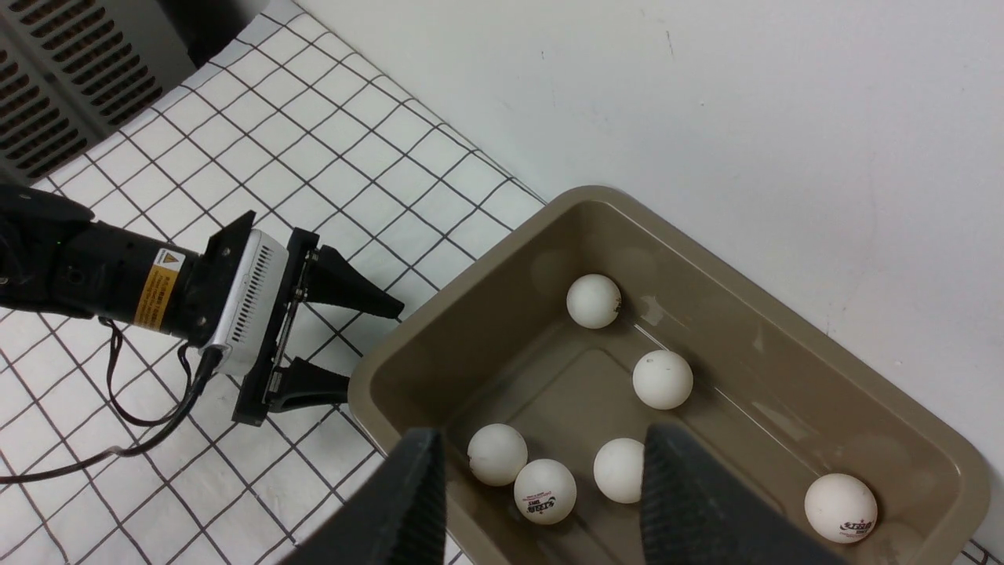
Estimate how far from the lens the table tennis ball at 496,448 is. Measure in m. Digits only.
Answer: 0.457
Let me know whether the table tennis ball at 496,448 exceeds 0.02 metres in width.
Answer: yep
